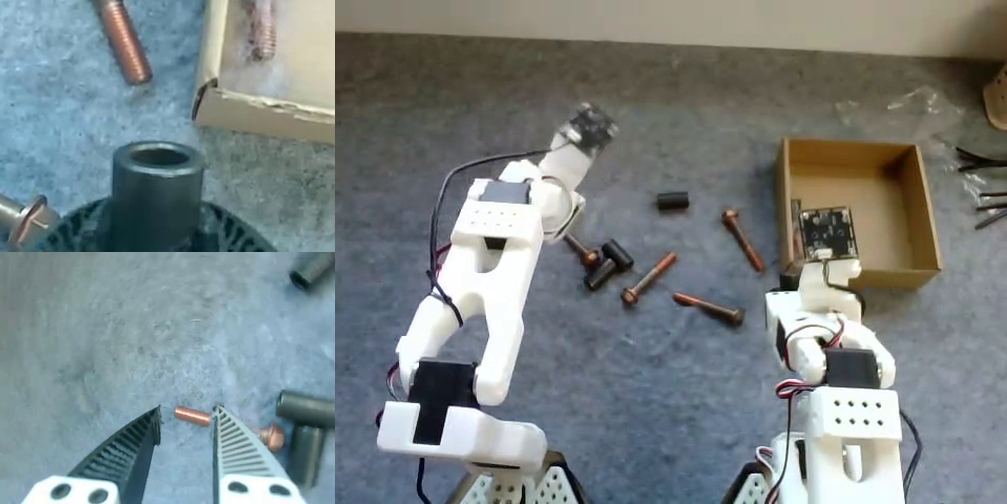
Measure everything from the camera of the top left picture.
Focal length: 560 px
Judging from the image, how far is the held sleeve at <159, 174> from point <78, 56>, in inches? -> I get 4.0 inches.
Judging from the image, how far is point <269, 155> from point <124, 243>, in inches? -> I get 3.7 inches.
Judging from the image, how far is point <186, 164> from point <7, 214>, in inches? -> I get 3.4 inches.
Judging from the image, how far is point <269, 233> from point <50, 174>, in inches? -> I get 3.0 inches.
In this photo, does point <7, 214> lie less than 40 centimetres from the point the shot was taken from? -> Yes.
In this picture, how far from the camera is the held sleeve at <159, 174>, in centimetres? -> Maybe 11.0 centimetres.
